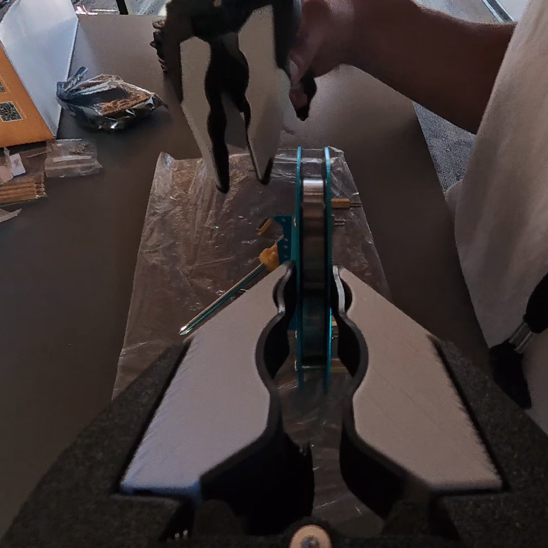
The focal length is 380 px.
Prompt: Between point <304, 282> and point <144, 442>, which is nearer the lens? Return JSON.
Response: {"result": "point <144, 442>"}

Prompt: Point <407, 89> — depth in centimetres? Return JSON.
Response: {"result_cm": 35.1}

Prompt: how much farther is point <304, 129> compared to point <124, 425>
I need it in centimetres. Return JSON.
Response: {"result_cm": 32.1}

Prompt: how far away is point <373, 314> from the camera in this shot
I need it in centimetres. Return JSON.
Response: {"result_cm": 10.2}

